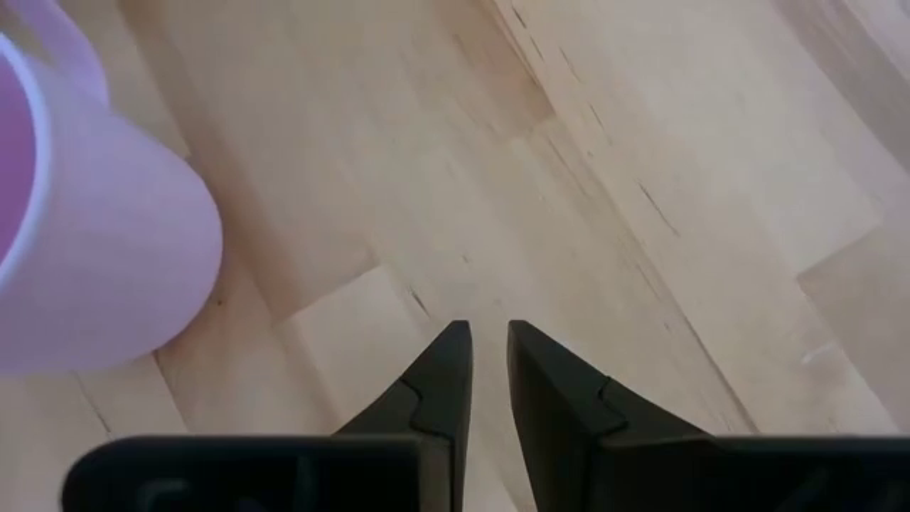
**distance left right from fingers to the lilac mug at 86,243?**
Left by 93 mm

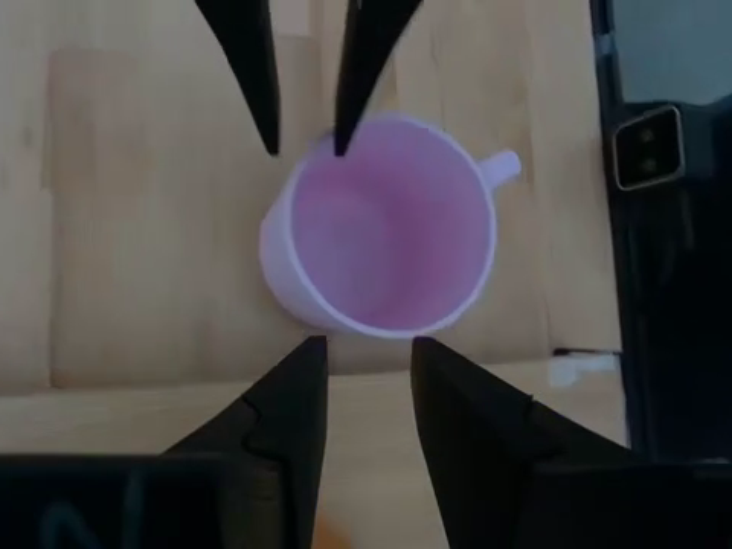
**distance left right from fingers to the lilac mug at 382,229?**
Right by 17 mm

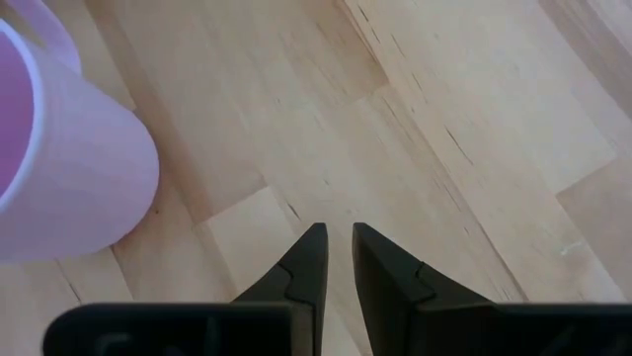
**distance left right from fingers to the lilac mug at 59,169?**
Left by 92 mm

